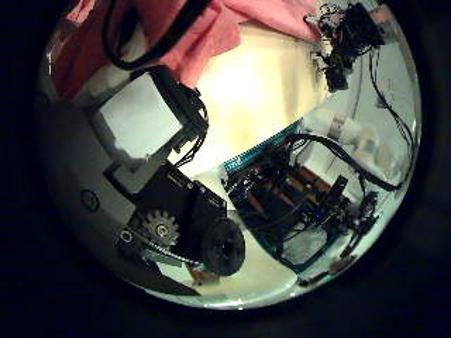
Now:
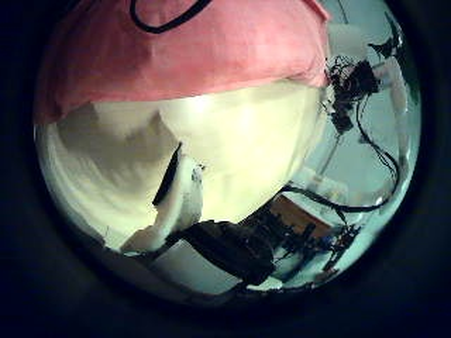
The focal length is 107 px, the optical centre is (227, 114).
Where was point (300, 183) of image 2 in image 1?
[319, 128]
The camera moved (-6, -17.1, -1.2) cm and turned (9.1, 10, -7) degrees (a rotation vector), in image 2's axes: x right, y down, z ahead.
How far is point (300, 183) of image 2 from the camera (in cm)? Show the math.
Match in image 1: (319, 128)
Lens distortion: too large to triangulate
Depth ≈ 34.9 cm
